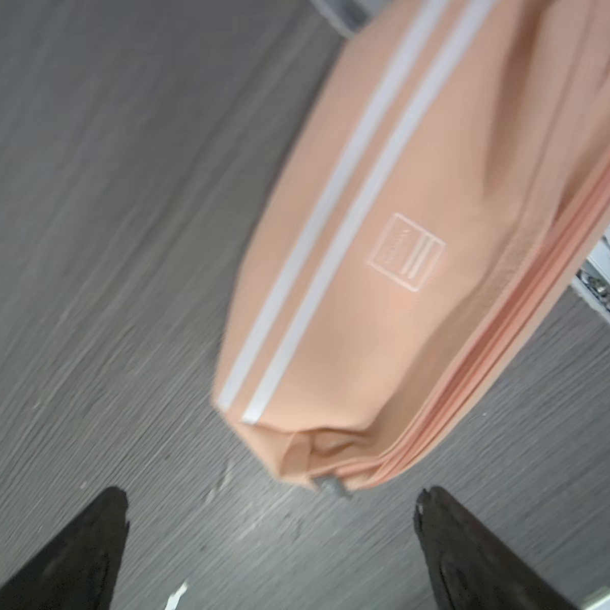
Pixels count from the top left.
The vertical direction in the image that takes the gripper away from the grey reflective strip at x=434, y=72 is down.
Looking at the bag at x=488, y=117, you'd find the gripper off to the left in this shot.
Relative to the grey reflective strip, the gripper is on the left.
